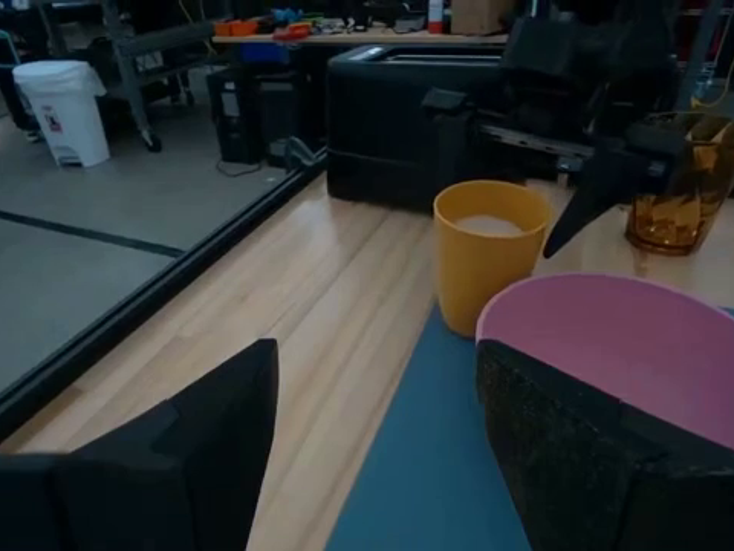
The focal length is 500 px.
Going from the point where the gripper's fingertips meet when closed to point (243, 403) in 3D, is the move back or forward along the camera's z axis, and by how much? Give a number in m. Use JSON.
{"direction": "back", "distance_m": 0.032}

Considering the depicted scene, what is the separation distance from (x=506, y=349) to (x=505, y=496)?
0.712ft

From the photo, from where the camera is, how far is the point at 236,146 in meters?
3.090

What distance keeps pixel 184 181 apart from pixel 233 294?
2699 mm

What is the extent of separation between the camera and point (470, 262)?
13.37 inches

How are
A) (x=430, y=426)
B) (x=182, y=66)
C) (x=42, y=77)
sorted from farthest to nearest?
(x=182, y=66) → (x=42, y=77) → (x=430, y=426)

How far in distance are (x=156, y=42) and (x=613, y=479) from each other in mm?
3794

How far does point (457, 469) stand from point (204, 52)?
14.027 ft

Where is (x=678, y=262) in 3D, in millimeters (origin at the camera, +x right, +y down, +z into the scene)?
(291, -12, 477)

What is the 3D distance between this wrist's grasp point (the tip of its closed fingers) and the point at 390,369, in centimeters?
26.4

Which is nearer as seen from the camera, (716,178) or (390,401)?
(390,401)

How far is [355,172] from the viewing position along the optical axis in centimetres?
59.3

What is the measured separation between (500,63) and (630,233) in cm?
26.0

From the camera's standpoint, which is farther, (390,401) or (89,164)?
(89,164)

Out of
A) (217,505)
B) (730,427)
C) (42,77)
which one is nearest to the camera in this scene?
(217,505)

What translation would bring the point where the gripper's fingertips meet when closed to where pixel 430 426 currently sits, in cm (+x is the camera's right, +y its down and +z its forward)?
(3.6, 7.8, 21.3)

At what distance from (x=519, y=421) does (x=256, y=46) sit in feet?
10.690

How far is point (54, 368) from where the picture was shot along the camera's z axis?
0.358 metres

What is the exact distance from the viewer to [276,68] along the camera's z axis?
292.8 cm

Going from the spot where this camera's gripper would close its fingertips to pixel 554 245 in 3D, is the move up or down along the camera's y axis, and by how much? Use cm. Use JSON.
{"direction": "up", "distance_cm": 4.1}

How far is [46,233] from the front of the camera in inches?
94.63

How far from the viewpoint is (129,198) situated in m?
2.743

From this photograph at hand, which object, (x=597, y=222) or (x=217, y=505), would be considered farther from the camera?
(x=597, y=222)

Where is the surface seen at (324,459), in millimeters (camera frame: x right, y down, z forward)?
(-26, 114, 305)

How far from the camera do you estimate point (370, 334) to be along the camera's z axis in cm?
40.4

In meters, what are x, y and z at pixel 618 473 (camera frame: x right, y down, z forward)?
(0.031, 0.025, 0.063)

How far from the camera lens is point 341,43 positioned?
2.707 metres
